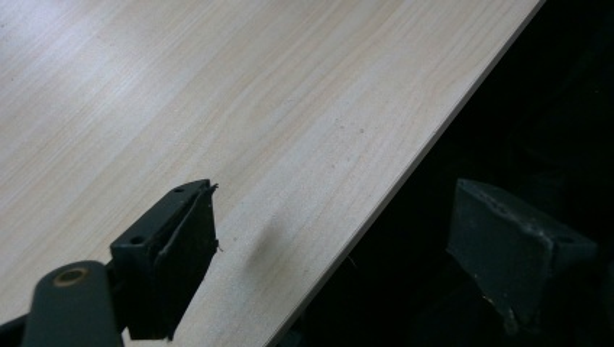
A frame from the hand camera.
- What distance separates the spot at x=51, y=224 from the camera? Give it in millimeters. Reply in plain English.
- 143 mm from the camera.
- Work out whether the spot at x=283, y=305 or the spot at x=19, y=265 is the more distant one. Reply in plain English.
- The spot at x=19, y=265 is deeper.
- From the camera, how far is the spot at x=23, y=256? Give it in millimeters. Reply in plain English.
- Its depth is about 140 mm.
